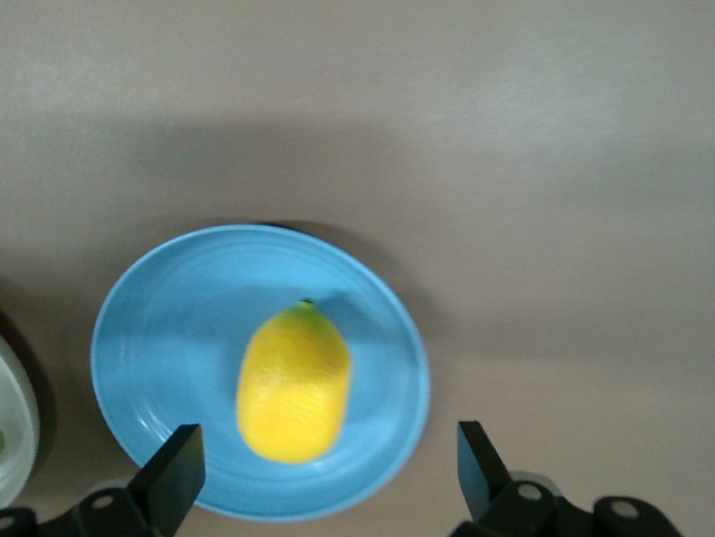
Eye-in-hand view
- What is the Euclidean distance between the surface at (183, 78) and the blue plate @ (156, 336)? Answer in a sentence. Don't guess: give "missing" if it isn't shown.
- The surface at (183, 78) and the blue plate @ (156, 336) sit about 14.8cm from each other.
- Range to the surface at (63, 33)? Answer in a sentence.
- As far as I can tell, the surface at (63, 33) is 22.6cm from the camera.
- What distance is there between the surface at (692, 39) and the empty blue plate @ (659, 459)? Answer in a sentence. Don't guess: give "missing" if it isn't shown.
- missing
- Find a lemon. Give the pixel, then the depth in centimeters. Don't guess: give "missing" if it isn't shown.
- (294, 387), 20.9cm
